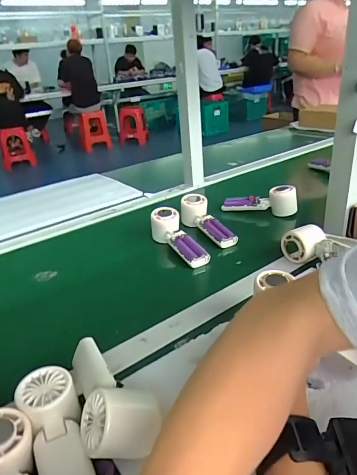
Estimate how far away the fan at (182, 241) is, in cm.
70.7
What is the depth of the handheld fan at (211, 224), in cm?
76.4
